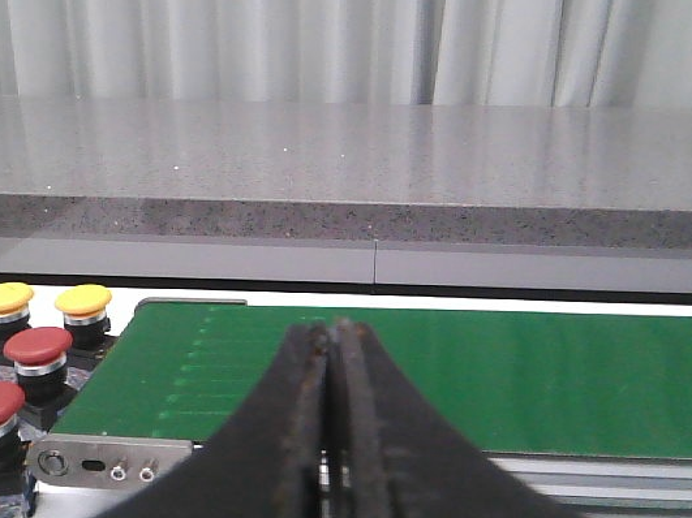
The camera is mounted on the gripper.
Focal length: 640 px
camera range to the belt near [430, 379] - 37.8 centimetres
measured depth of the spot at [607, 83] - 116.2 centimetres
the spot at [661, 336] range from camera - 43.2 centimetres
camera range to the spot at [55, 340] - 39.6 centimetres
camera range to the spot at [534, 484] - 32.0 centimetres
